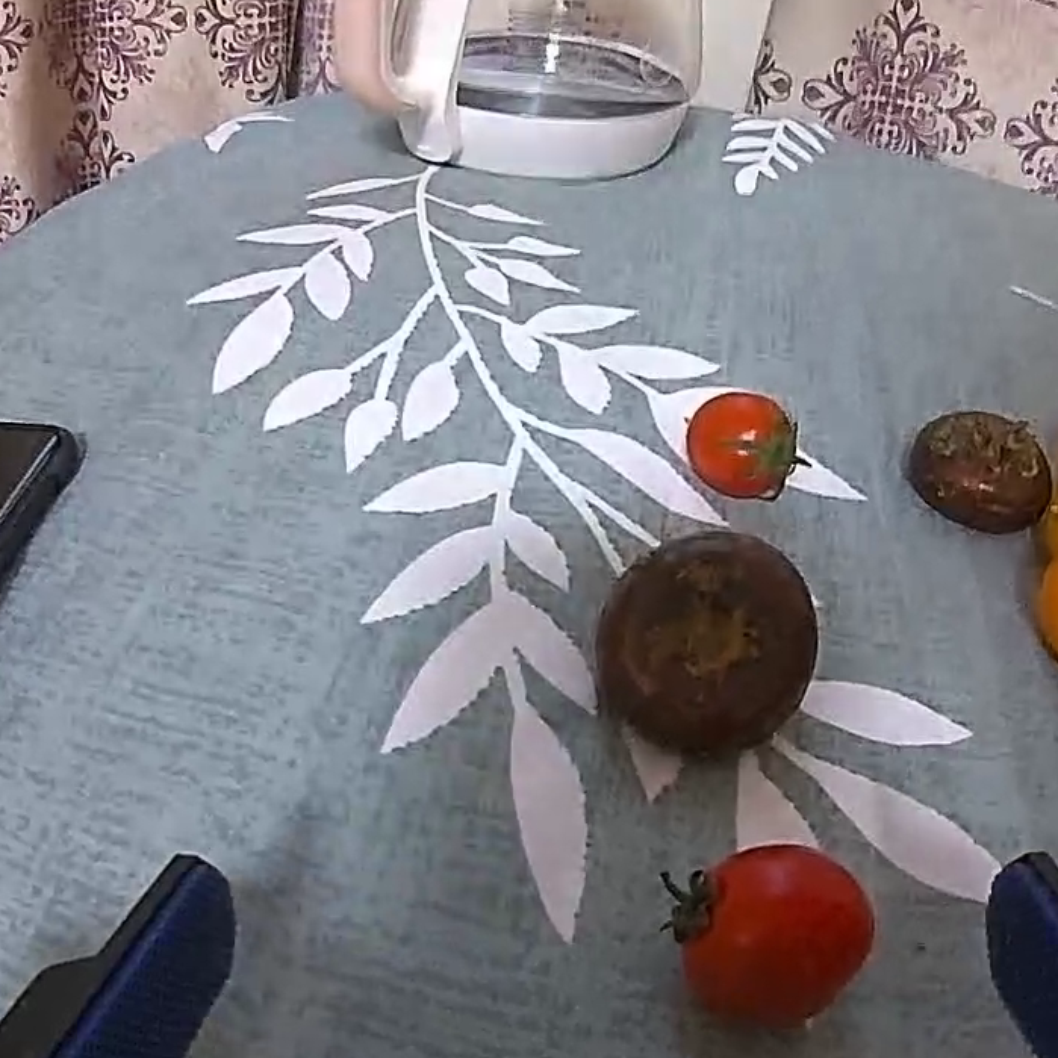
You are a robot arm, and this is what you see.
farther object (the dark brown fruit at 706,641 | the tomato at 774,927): The dark brown fruit.
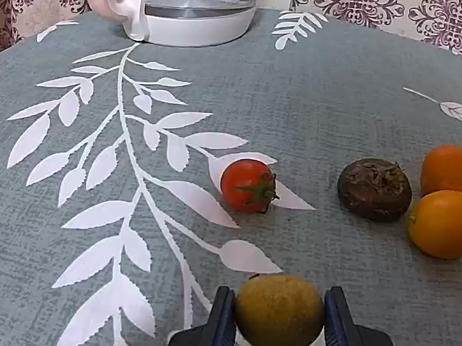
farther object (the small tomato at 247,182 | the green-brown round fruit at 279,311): The small tomato.
